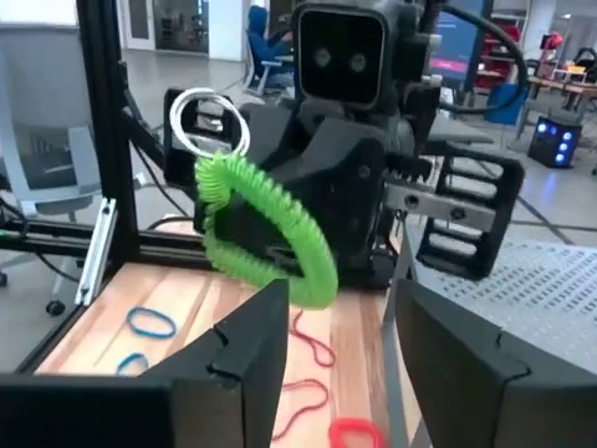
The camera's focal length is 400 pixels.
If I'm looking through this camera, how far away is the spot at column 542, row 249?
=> 44.7 centimeters
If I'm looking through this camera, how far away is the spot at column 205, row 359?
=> 6.3 centimeters
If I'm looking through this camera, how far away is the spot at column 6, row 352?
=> 150.9 centimeters
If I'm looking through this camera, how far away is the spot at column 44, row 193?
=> 161.2 centimeters
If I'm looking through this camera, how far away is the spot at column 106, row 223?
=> 57.9 centimeters
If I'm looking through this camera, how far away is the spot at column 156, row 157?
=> 55.5 centimeters
